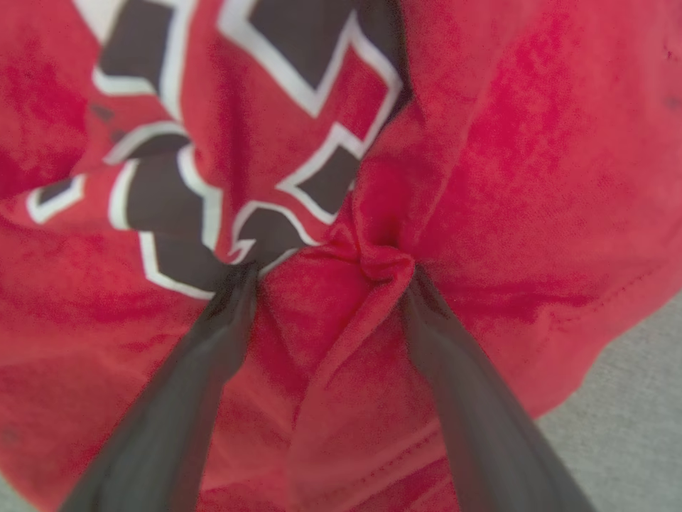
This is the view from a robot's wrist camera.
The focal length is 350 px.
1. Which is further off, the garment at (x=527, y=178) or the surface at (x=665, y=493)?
surface at (x=665, y=493)
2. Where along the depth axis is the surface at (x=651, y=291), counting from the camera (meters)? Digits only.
0.094
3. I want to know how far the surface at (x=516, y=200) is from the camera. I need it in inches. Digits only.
3.5
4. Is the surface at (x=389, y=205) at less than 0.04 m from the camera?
nope
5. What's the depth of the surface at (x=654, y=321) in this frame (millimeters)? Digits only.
98
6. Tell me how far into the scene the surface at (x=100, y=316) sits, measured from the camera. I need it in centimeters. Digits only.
9.2
